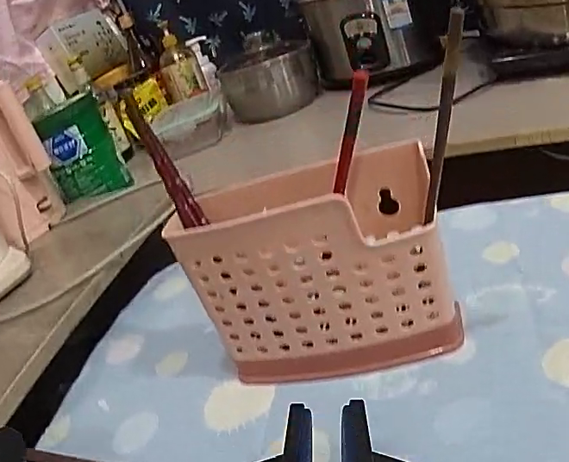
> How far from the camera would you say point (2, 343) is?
51.8 centimetres
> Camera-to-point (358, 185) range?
38.7 centimetres
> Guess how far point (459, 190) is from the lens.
71.0 centimetres
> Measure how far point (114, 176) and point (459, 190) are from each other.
55.6 centimetres
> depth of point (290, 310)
37.9 centimetres
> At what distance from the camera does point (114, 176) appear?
87.6 centimetres
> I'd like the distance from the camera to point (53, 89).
110.6 centimetres
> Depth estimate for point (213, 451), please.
37.1 centimetres
